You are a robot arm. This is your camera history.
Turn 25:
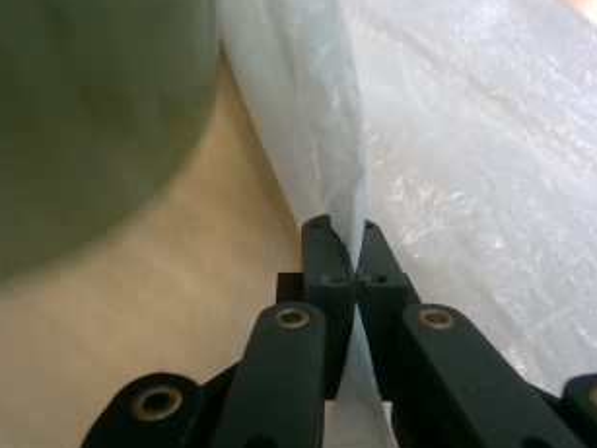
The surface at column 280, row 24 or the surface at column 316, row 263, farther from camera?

The surface at column 280, row 24

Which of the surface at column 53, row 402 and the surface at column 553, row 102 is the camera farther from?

The surface at column 553, row 102

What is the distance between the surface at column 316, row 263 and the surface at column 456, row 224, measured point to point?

0.094 meters

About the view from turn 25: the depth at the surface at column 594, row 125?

0.184 meters

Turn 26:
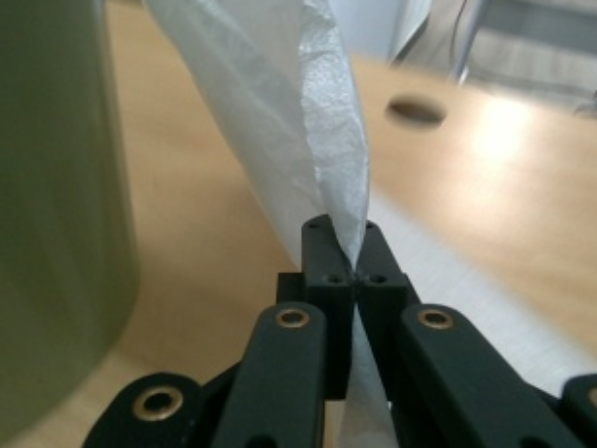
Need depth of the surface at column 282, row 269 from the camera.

0.221 meters

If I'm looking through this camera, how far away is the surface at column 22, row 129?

0.104 meters

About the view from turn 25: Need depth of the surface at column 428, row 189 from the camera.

0.167 meters

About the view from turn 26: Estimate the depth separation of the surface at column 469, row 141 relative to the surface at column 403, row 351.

0.256 meters

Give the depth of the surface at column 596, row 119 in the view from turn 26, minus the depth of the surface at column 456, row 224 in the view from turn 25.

0.211 meters

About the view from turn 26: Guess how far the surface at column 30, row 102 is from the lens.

0.104 meters

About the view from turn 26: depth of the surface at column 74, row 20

0.111 meters

